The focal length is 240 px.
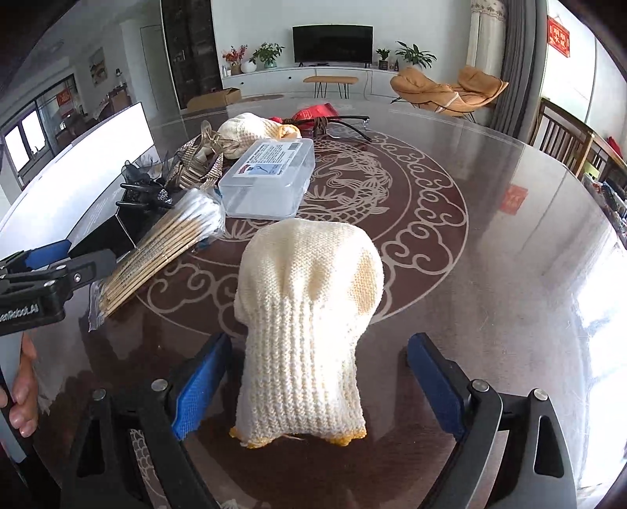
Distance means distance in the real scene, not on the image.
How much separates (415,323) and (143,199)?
230 millimetres

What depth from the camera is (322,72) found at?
77.36 inches

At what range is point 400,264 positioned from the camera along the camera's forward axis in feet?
0.49

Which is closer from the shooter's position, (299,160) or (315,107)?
(299,160)

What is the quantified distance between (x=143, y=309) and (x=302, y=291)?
0.12 m

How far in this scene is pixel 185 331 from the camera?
12.4 centimetres

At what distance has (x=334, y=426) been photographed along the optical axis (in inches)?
2.60

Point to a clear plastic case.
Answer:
(270, 176)

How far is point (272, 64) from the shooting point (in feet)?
6.69

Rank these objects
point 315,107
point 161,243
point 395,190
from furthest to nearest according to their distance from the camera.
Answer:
point 315,107 → point 395,190 → point 161,243

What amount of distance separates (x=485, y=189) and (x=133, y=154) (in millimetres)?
541

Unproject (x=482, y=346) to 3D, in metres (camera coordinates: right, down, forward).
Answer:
(0.096, 0.045, 0.111)

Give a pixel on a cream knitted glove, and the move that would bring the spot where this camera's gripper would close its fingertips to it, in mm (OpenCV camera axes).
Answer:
[310, 305], offset (-3, -24, -45)

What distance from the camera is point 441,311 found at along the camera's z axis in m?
0.13

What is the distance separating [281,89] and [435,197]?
9.390 feet

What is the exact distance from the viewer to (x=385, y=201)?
19.0cm

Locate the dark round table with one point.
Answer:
[490,255]

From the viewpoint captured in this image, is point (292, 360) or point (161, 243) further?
point (161, 243)

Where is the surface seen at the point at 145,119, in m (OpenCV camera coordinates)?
(-0.326, -0.284, 0.303)

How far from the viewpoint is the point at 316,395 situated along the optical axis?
2.72 inches
